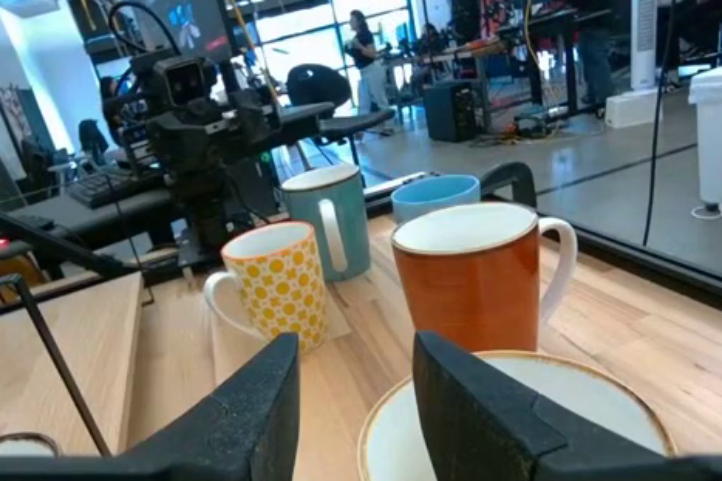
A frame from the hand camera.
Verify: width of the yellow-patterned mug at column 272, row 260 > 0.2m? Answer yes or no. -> no
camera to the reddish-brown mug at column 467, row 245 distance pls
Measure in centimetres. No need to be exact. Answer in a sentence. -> The camera is separated from the reddish-brown mug at column 467, row 245 by 31cm.
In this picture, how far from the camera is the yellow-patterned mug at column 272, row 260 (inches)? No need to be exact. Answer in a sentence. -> The range from the camera to the yellow-patterned mug at column 272, row 260 is 16in.
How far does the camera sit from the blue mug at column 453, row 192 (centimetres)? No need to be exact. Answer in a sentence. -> Along the camera's viewing axis, the blue mug at column 453, row 192 is 51cm out.
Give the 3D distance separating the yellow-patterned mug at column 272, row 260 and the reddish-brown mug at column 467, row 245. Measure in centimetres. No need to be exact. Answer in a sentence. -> The distance separating the yellow-patterned mug at column 272, row 260 and the reddish-brown mug at column 467, row 245 is roughly 17cm.
